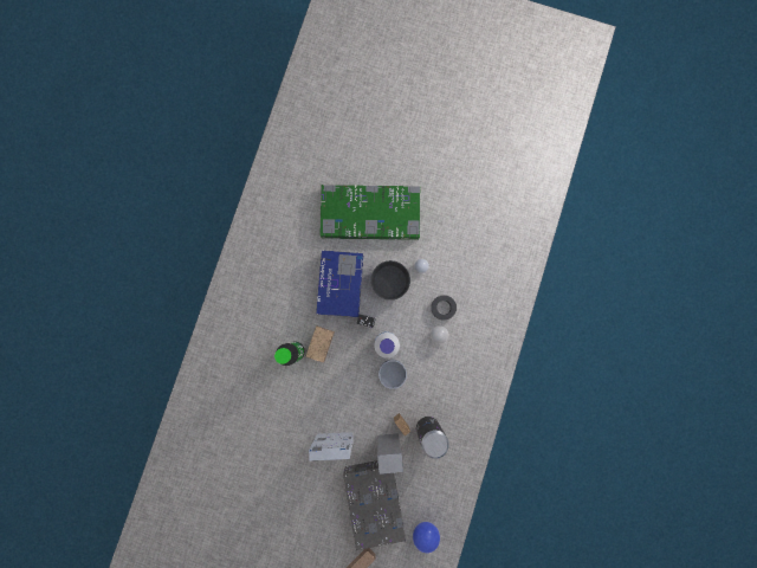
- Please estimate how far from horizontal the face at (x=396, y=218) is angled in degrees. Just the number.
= 0
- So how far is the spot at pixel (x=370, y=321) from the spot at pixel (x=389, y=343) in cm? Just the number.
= 6.7
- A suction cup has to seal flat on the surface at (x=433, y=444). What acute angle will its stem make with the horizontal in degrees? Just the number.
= 90
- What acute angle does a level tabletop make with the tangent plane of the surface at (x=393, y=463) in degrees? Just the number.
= 0
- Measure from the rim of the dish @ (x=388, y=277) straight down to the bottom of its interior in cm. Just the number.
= 2.9
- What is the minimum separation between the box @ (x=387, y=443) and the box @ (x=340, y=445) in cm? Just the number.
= 5.5
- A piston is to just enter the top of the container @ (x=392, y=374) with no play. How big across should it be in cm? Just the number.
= 5.7
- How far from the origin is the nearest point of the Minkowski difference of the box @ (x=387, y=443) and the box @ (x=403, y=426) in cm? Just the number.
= 1.3
